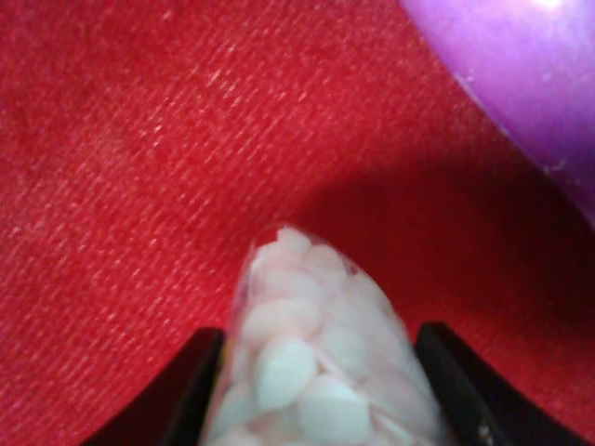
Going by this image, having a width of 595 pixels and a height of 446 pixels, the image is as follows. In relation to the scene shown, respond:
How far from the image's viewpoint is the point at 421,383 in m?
0.099

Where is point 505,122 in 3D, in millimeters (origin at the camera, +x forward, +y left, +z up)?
(99, -35, 18)

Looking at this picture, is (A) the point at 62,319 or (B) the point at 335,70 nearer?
(B) the point at 335,70

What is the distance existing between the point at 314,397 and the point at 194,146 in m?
0.082

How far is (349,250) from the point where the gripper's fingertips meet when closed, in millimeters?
34

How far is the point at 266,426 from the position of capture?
0.076 meters

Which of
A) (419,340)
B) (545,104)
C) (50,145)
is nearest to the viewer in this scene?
(545,104)

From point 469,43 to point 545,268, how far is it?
0.248 feet

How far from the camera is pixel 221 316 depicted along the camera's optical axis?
0.509ft

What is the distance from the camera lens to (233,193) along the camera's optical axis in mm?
144

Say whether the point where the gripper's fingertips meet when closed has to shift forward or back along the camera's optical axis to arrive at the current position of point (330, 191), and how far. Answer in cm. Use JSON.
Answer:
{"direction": "forward", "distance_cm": 1.9}

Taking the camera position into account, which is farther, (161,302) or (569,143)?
(161,302)

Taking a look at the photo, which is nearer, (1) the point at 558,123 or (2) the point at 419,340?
(1) the point at 558,123

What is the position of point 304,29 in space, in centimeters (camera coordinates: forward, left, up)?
(13.2, 0.0, 4.6)

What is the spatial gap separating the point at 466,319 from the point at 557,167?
6.2cm

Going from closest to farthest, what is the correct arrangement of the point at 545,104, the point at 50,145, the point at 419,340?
the point at 545,104, the point at 419,340, the point at 50,145

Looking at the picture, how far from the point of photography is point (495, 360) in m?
0.154

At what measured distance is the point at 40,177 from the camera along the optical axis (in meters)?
0.145

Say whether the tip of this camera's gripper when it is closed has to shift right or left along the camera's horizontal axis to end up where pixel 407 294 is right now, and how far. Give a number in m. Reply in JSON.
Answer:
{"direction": "right", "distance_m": 0.024}

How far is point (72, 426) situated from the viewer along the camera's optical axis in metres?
0.168

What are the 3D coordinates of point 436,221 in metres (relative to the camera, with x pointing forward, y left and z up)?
(0.143, -0.034, 0.001)

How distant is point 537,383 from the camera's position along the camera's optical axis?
0.509ft

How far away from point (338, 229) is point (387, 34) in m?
0.048

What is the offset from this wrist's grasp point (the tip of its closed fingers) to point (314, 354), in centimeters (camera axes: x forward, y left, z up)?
(-4.2, 0.2, 1.1)

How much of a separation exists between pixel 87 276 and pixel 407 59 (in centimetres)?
10.0

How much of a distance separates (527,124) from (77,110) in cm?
10.4

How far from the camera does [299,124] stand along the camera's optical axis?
0.453 ft
